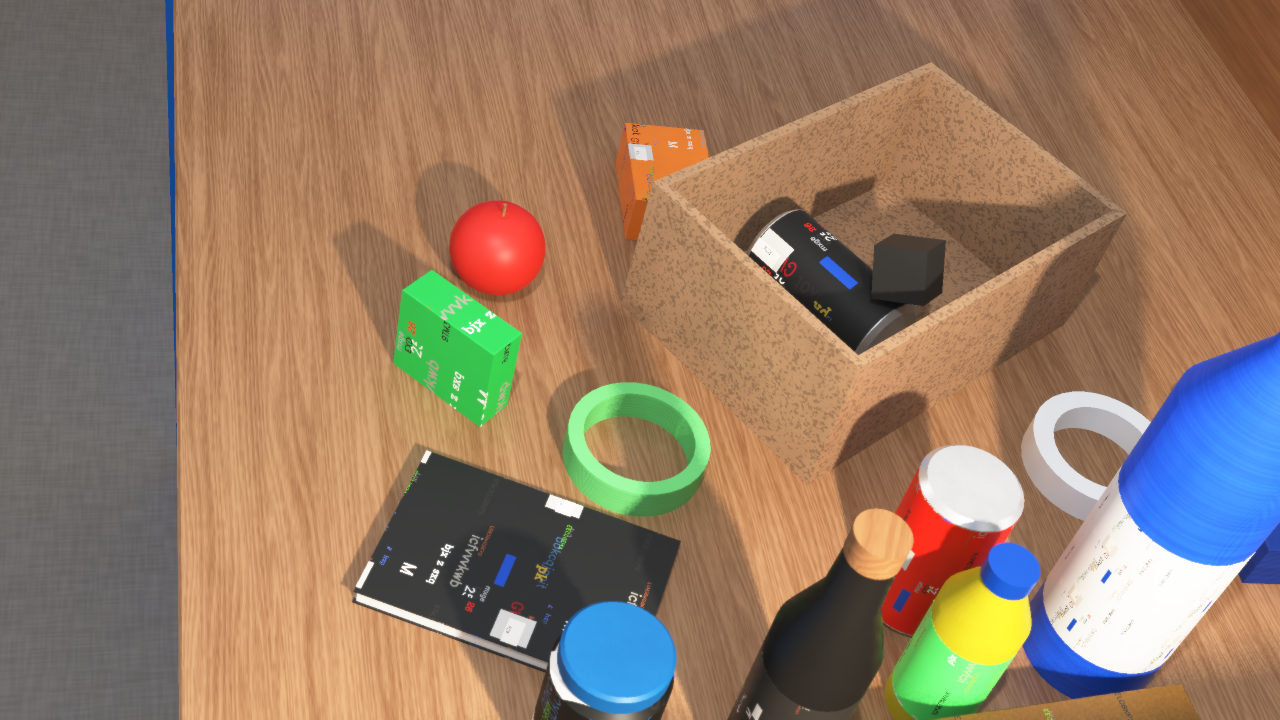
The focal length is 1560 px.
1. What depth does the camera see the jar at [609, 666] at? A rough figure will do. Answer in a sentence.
The jar at [609, 666] sits about 811 millimeters away.
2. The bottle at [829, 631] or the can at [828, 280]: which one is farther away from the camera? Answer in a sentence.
It's the can.
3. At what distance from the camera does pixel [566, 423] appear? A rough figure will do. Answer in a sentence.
Its depth is about 1066 millimeters.
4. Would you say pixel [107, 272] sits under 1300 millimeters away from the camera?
no
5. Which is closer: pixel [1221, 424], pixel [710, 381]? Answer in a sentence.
The closer one is pixel [1221, 424].
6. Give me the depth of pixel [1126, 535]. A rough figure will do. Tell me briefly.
Somewhere near 902 millimeters.
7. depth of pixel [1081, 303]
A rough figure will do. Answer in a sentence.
It's roughly 1261 millimeters from the lens.
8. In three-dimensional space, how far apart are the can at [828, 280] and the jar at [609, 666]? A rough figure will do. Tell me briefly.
Close to 409 millimeters.
